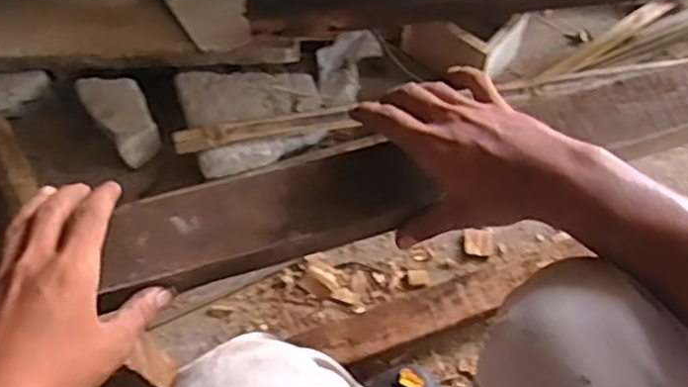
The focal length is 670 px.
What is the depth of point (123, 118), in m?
0.984
